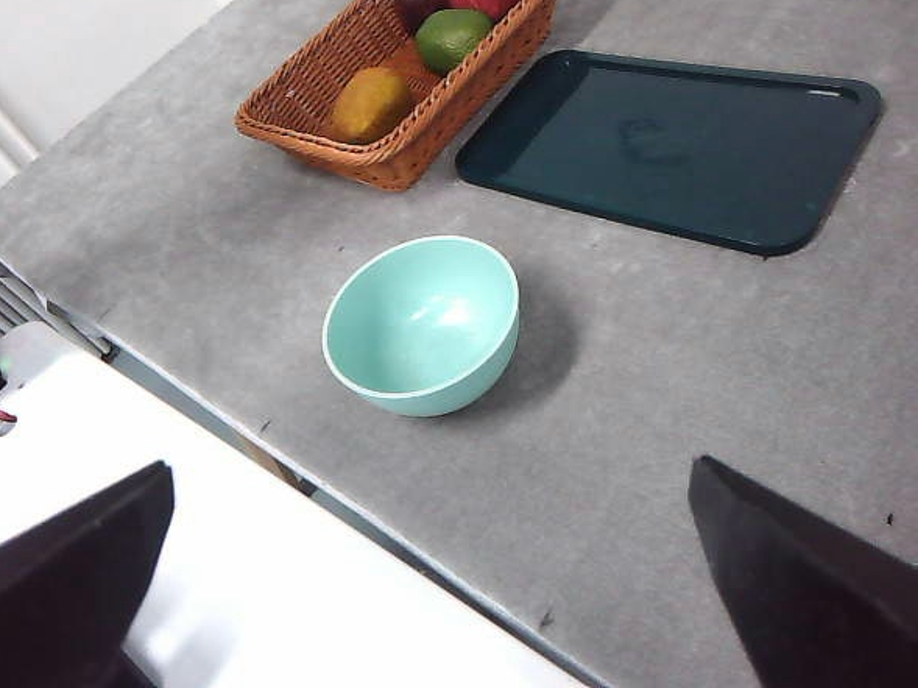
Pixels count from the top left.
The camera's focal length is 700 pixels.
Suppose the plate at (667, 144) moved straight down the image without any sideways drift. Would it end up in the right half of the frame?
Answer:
yes
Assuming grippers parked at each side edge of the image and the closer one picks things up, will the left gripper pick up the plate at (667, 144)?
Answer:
no
